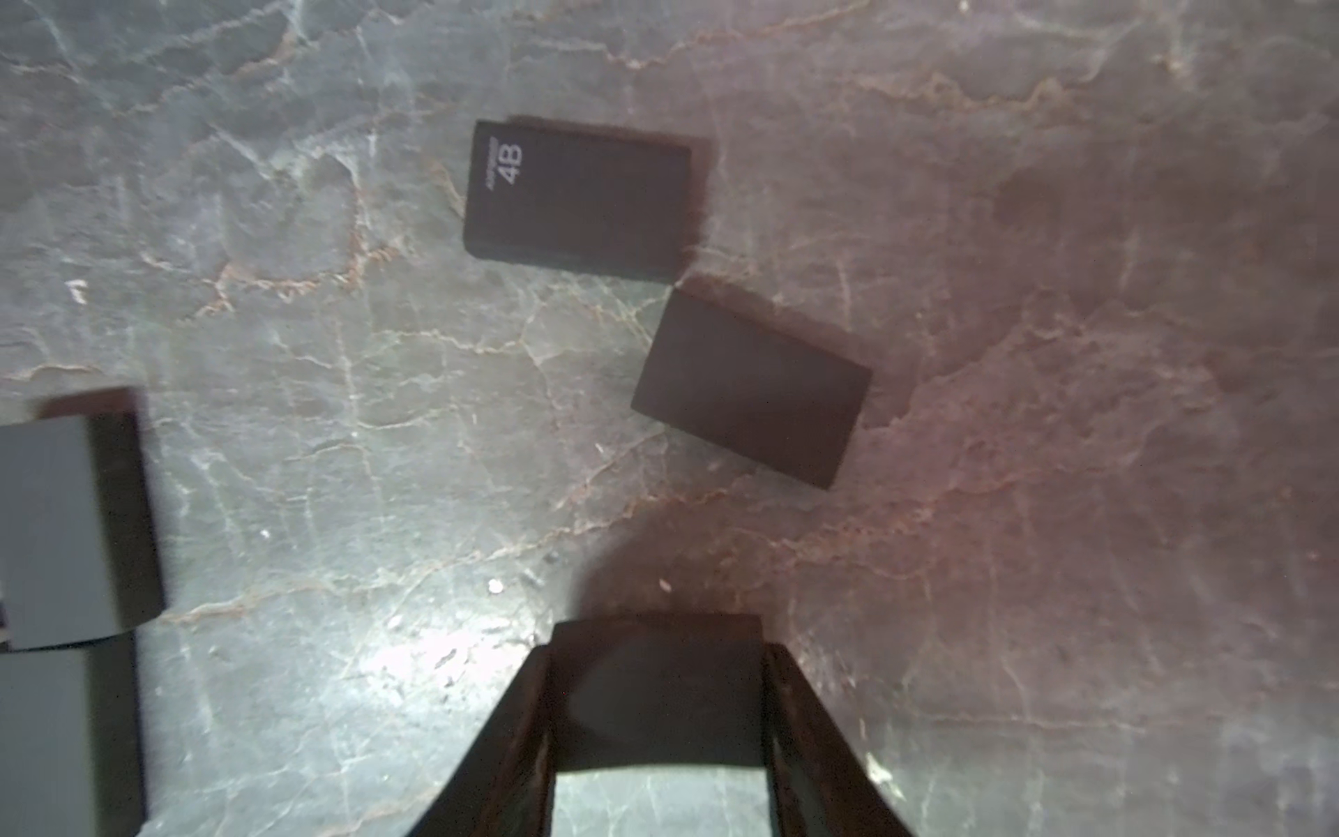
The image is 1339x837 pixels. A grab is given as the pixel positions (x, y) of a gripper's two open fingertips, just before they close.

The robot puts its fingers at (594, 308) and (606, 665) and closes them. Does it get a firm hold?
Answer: No

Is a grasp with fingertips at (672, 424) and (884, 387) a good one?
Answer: No

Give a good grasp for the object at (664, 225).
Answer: [[608, 465], [801, 262]]

